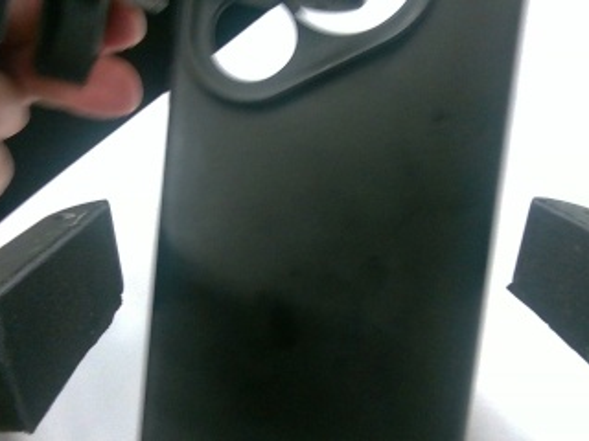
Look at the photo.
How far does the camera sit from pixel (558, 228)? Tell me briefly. Looks like 7.9 cm.
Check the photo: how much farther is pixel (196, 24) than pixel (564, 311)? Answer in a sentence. It's 3.5 cm deeper.
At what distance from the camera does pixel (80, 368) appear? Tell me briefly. About 22.5 cm.
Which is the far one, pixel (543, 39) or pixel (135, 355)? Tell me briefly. Looks like pixel (543, 39).
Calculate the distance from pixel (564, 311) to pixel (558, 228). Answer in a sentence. The distance is about 1.6 cm.
